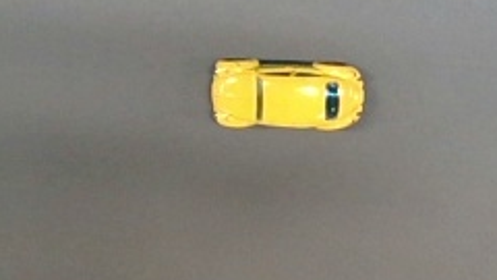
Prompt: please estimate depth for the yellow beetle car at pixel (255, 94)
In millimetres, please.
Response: 532 millimetres

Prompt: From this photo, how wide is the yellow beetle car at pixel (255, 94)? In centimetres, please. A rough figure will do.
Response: 4 centimetres

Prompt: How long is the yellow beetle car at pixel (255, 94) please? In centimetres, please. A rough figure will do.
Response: 10 centimetres

